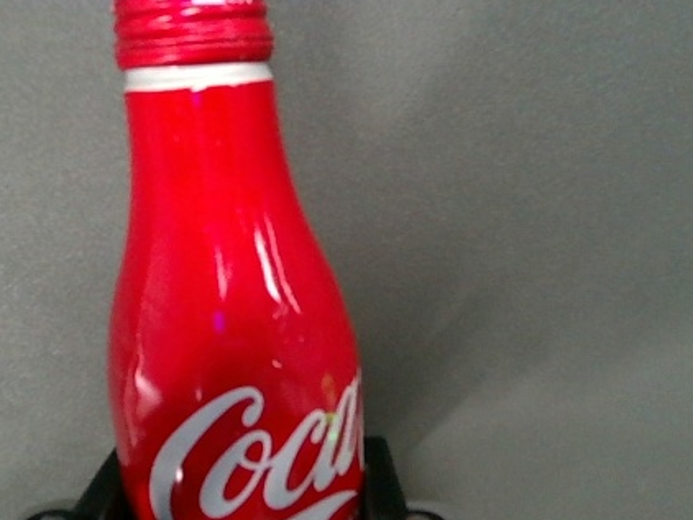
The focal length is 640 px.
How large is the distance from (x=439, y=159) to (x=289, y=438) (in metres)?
0.071

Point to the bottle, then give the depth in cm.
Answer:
(230, 299), 10.2 cm

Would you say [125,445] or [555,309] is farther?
[555,309]

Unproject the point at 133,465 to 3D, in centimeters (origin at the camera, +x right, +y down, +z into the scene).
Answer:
(-3.8, 3.7, 11.0)

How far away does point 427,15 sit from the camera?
136 millimetres

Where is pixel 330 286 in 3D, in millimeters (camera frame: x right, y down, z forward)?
(-3, 5, 116)

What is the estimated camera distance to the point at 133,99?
101 millimetres

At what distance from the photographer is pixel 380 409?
0.159 m

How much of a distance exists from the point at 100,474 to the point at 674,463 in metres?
0.146

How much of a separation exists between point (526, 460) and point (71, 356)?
0.385ft

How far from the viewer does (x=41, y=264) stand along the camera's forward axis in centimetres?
13.5

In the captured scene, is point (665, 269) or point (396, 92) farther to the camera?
point (665, 269)

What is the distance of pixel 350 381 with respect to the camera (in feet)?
0.385

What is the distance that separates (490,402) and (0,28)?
5.55 inches

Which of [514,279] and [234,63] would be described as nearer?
[234,63]

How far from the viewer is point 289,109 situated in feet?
0.448

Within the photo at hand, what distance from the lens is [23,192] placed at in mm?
131

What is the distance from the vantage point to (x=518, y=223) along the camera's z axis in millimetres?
152
